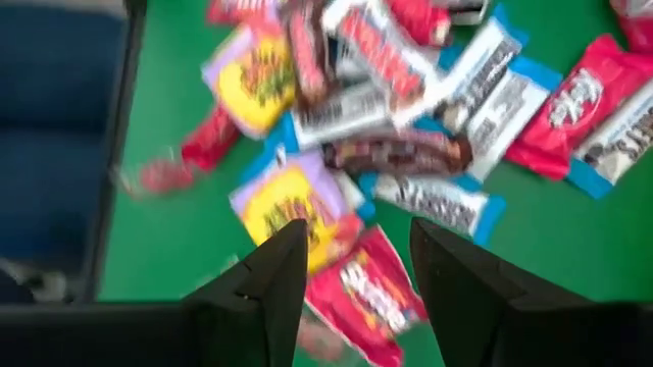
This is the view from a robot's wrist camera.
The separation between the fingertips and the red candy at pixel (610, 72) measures 20.0 centimetres.
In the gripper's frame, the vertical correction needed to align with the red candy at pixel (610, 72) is 4.9 centimetres up.
